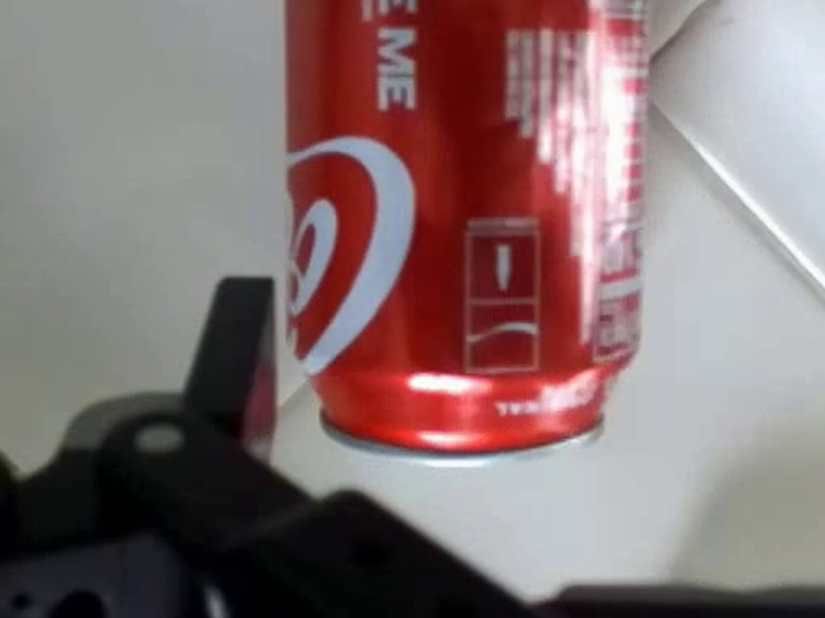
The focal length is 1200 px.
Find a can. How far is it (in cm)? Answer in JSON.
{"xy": [468, 95], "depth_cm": 19.2}
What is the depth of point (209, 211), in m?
0.260
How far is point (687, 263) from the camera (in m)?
0.257
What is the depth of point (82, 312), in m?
0.263
